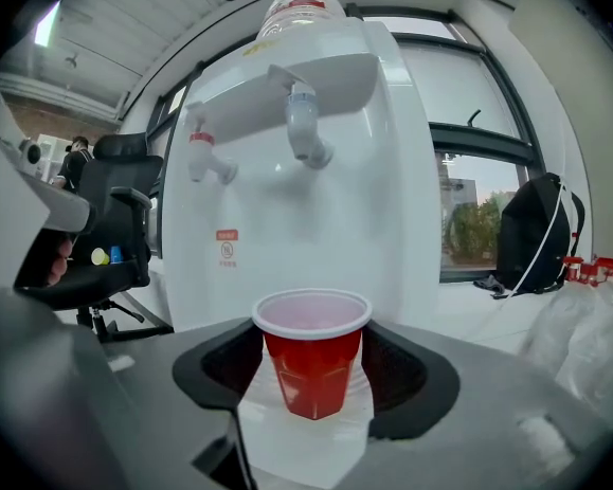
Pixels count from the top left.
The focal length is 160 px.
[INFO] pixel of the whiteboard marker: Not in frame.
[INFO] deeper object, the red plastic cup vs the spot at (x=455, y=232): The spot at (x=455, y=232).
